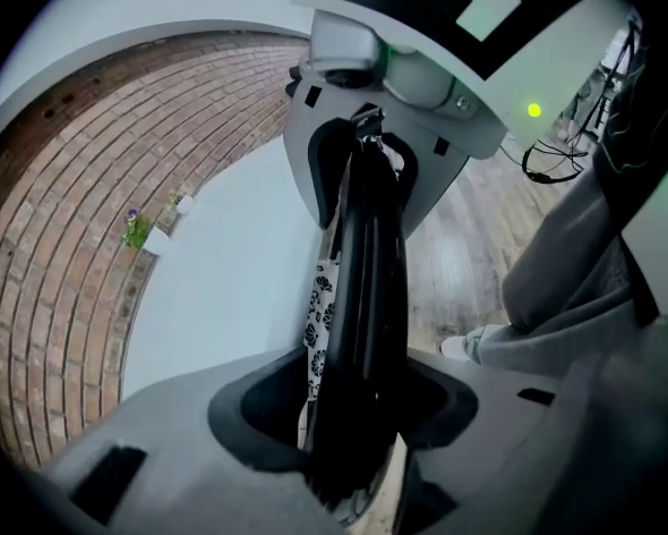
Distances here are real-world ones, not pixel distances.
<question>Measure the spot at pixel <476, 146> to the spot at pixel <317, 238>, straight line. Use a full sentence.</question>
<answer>distance from the spot at pixel <476, 146> to the spot at pixel <317, 238> is roughly 0.127 m</answer>
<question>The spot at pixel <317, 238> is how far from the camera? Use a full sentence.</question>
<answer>Looking through the camera, the spot at pixel <317, 238> is about 0.145 m away.</answer>
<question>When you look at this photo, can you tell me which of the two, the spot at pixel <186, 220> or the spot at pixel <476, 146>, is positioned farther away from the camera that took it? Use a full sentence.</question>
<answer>Of the spot at pixel <186, 220> and the spot at pixel <476, 146>, the camera is farther from the spot at pixel <186, 220>.</answer>
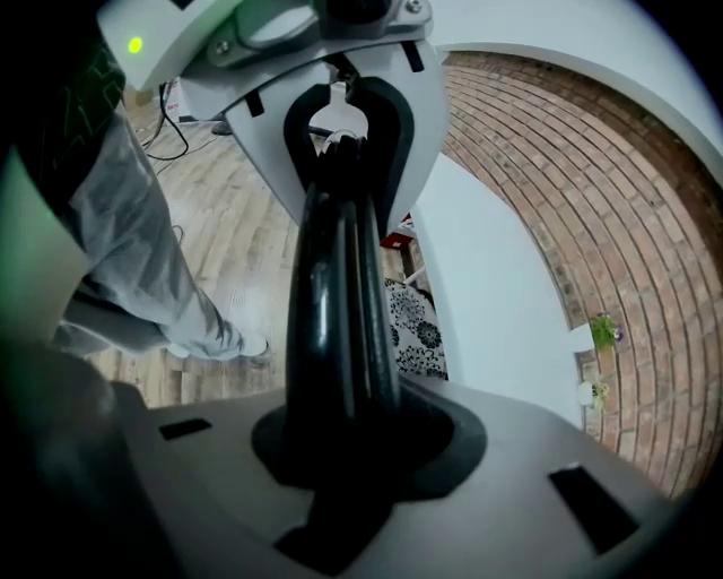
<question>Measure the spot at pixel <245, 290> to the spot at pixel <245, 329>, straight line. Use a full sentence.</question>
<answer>distance from the spot at pixel <245, 290> to the spot at pixel <245, 329> is roughly 0.189 m</answer>
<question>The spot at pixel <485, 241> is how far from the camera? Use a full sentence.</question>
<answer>Looking through the camera, the spot at pixel <485, 241> is about 0.203 m away.</answer>
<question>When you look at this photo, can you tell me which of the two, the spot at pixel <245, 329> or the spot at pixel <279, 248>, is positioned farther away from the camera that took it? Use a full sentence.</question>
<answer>Of the spot at pixel <245, 329> and the spot at pixel <279, 248>, the camera is farther from the spot at pixel <279, 248>.</answer>
